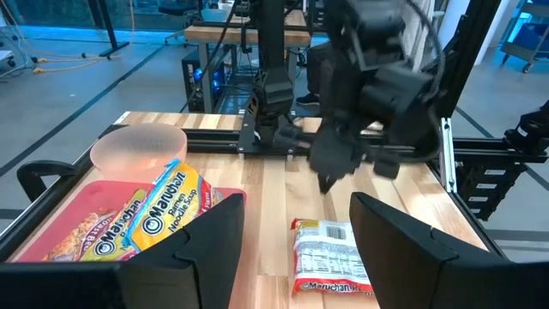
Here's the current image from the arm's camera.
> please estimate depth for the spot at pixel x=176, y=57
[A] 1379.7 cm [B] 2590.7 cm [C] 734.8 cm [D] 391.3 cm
[D] 391.3 cm
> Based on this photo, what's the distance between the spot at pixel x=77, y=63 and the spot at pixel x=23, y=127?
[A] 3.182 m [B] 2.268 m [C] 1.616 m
[C] 1.616 m
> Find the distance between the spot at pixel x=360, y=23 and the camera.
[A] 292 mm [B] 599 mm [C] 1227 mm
[A] 292 mm
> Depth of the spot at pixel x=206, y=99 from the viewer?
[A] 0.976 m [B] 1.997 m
[B] 1.997 m
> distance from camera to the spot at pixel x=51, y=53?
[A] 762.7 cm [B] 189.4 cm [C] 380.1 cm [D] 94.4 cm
[C] 380.1 cm
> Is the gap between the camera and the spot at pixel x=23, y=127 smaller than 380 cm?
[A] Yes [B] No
[A] Yes
